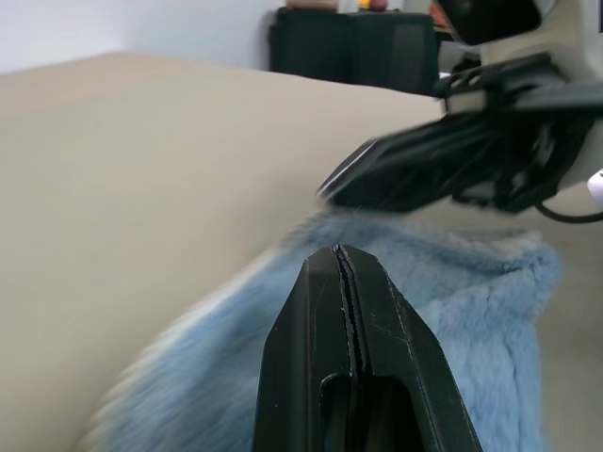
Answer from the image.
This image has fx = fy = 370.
Q1. What's the z-distance of the surface at 222,430 from the camera, in m? Round it. Format: JSON
A1. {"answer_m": 0.10}

Q2. Tell me how far into the scene the surface at 538,153 sits, measured from the camera. I need it in m. Round it. Format: JSON
A2. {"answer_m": 0.14}

Q3. Is the surface at 541,177 more remote from the camera than the surface at 361,324? Format: JSON
A3. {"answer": true}

Q4. If you stretched a string from the surface at 474,106 straight to the surface at 538,153, how long would it be, in m? Round it. Format: JSON
A4. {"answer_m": 0.03}

Q5. How far is the surface at 541,177 to the surface at 361,324, in m? Round it. Format: JSON
A5. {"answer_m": 0.12}

